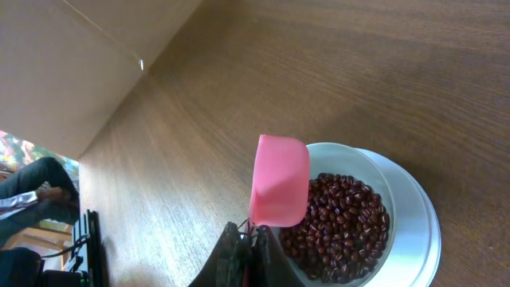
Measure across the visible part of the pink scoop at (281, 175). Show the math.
Physical size ≈ 3.4 cm
Edge pixels: (275, 225), (286, 137)
Size in the image = √((286 − 275)² + (225 − 137)²) = 89 px
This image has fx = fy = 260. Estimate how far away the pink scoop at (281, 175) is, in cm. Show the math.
Distance = focal length × physical size / size in the image = 260 × 3.4 / 89 = 9.9 cm
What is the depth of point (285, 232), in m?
0.242
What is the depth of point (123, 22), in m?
0.770
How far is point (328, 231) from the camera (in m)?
0.219
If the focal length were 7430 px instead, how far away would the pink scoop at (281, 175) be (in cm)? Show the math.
Distance = focal length × physical size / size in the image = 7430 × 3.4 / 89 = 283.8 cm
